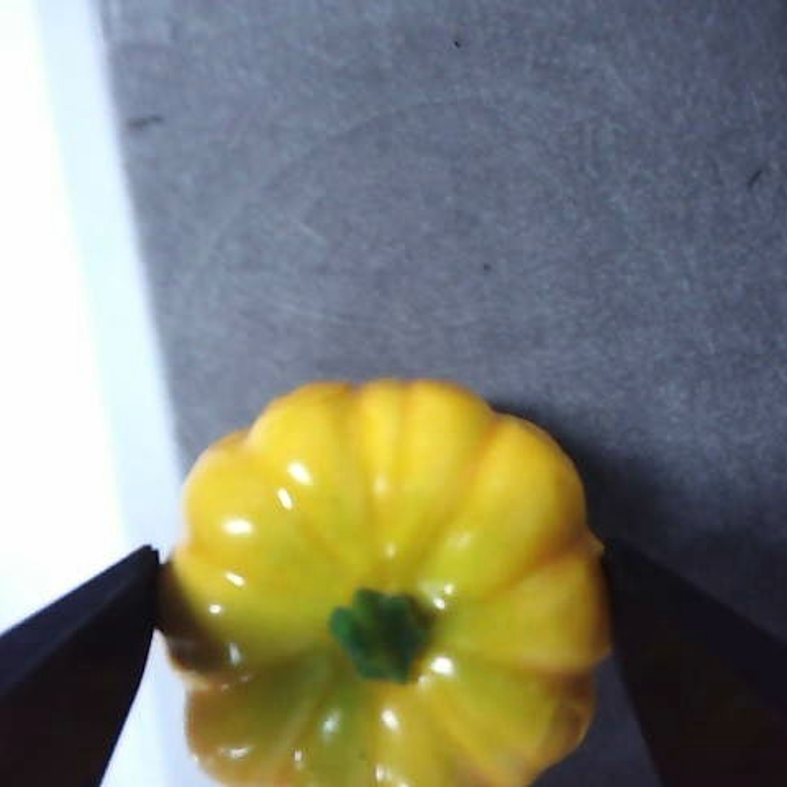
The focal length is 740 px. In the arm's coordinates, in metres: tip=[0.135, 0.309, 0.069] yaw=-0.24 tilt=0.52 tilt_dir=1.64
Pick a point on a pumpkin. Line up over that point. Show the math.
Pumpkin: at (386, 566)
Going straight down, the gripper lands at: (384, 568)
Gap right in the image ≈ 0.004 m
Gap up in the image ≈ 0.002 m
Image right, in the arm's axes = (cos(yaw), sin(yaw)) = (cos(-0.24), sin(-0.24)) = (0.971, -0.238)
Image up, in the arm's axes = (-sin(yaw), cos(yaw)) = (0.238, 0.971)
Move = gap right × image right + gap up × image up = 0.004 × (0.971, -0.238) + 0.002 × (0.238, 0.971) = (0.004, 0.001) m
New position = tip + move = (0.135, 0.309) + (0.004, 0.001) = (0.139, 0.310) m
Length of the move = √(0.004² + 0.001²) = 0.004 m
Lined up already (within 0.02 m)? 0.004 < 0.02, so yes
